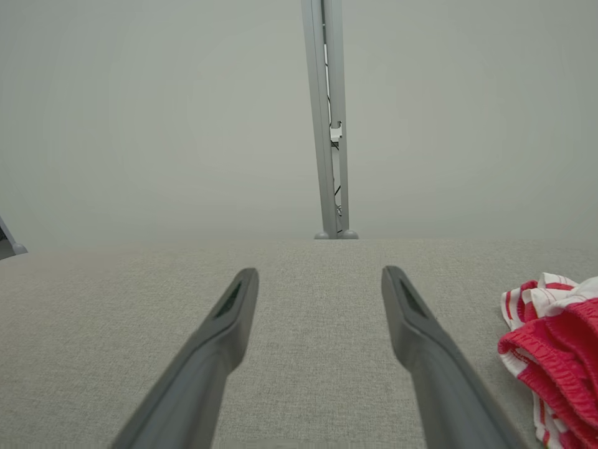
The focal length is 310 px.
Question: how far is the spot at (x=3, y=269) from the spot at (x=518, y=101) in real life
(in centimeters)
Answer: About 102.5 cm.

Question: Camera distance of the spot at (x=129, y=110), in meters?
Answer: I'd say 0.739 m.

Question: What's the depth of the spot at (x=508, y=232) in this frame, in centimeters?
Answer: 70.3 cm, roughly.

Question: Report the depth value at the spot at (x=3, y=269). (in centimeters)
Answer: Depth: 55.5 cm.

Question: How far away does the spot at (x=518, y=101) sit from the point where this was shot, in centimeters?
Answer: Maybe 59.5 cm.

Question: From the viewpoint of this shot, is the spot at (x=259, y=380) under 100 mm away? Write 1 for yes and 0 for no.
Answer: 0

